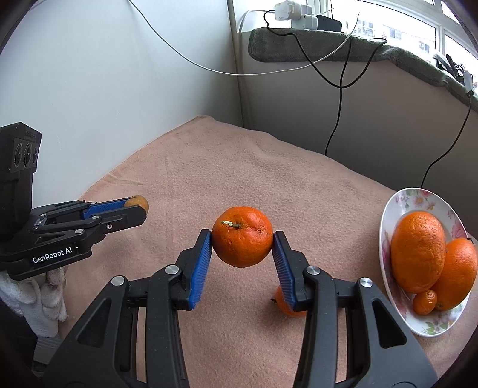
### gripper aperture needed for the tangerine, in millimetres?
around 38 mm

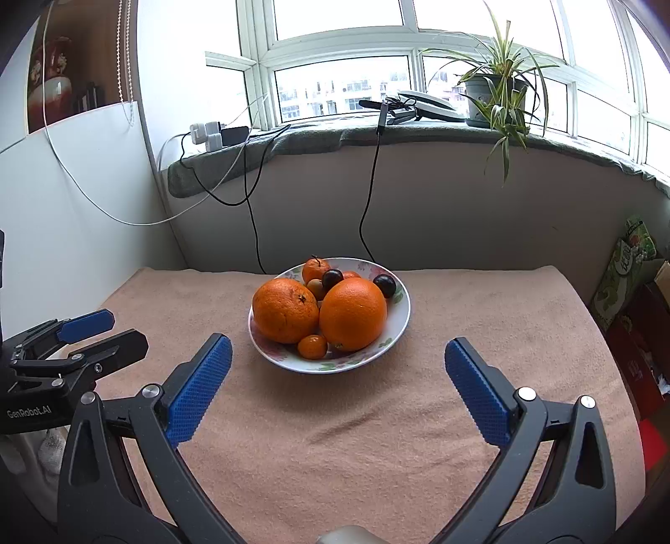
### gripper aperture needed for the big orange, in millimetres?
around 69 mm

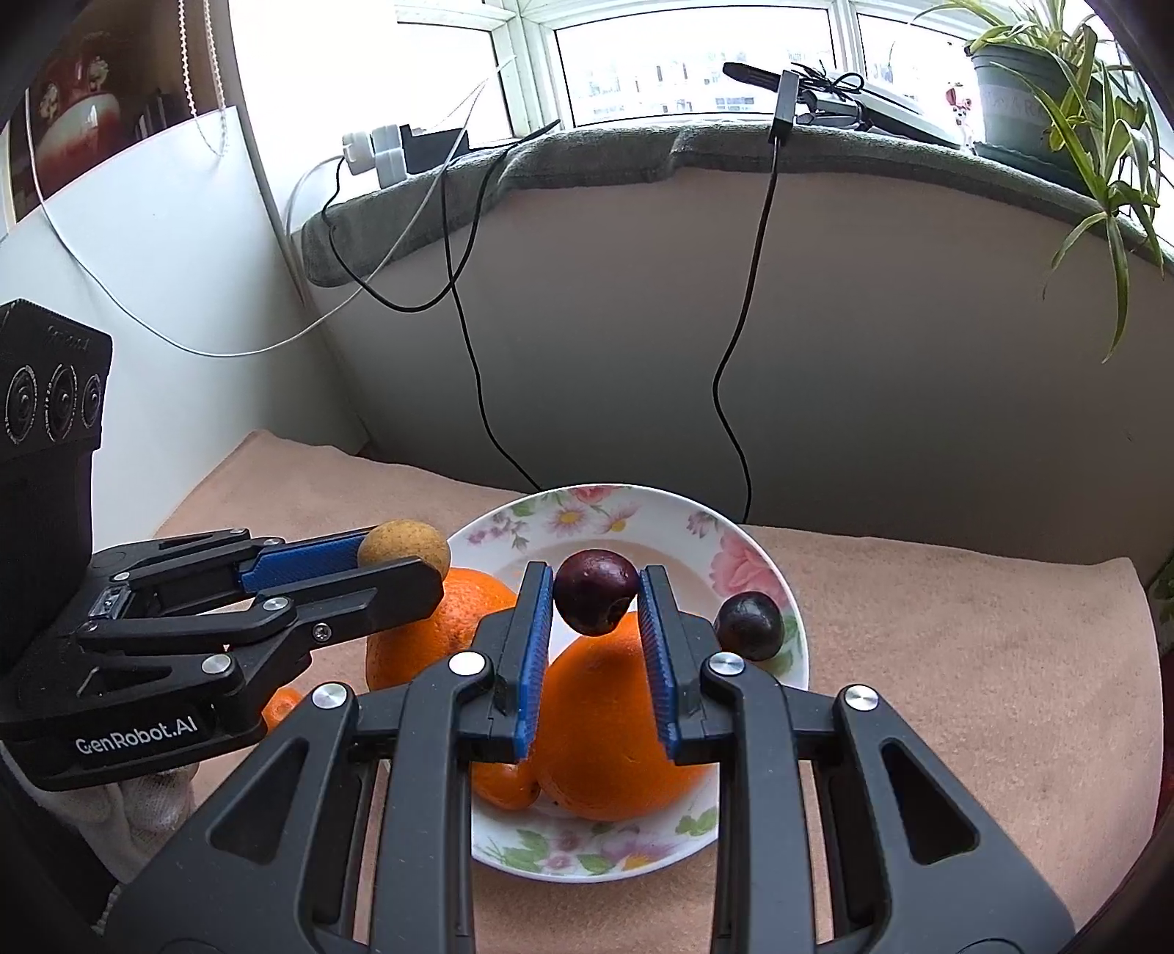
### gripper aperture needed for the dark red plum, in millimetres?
around 21 mm

